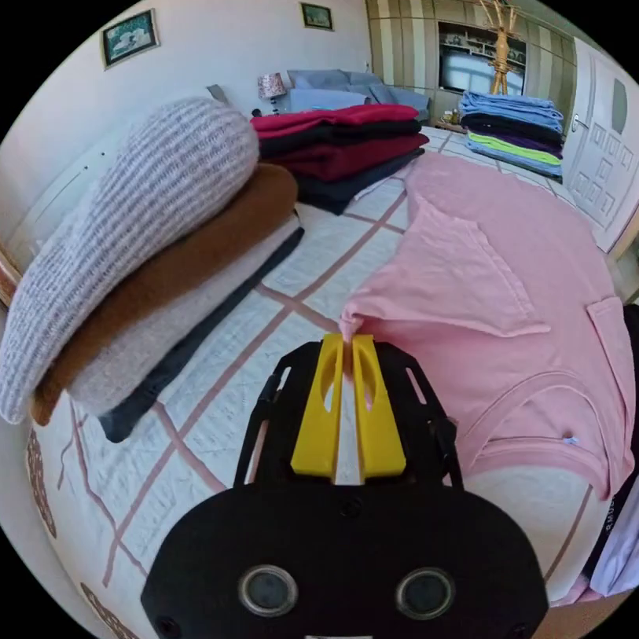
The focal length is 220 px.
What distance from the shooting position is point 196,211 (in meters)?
0.172

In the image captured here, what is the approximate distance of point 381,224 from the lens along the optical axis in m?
0.327

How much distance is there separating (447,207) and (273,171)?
30.6cm

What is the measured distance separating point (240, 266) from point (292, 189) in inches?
4.71

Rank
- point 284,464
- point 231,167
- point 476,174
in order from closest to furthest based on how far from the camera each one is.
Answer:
1. point 284,464
2. point 231,167
3. point 476,174

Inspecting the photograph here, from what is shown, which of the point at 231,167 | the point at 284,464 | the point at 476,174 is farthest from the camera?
the point at 476,174

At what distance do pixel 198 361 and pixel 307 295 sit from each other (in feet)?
0.504

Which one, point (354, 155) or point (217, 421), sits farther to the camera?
point (354, 155)

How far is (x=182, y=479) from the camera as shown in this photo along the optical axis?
0.166 metres

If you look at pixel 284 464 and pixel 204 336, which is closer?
pixel 284 464

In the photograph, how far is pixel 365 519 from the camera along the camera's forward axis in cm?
3.9

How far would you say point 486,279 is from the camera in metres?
0.226

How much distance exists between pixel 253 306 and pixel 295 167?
0.302m

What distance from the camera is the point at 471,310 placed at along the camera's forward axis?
20.6cm

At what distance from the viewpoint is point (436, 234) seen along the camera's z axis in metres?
0.282

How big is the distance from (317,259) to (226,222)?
132 millimetres

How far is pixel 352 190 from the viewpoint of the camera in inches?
13.70

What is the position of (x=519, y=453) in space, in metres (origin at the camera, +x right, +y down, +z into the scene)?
(0.181, 0.119, 0.123)

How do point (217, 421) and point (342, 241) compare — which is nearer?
point (217, 421)

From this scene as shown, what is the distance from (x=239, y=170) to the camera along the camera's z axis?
0.593 feet

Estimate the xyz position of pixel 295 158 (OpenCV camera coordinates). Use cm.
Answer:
(-5.1, -30.5, 35.7)

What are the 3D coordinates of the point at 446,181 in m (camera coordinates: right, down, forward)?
(0.278, -0.322, 0.397)

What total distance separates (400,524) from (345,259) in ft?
0.940
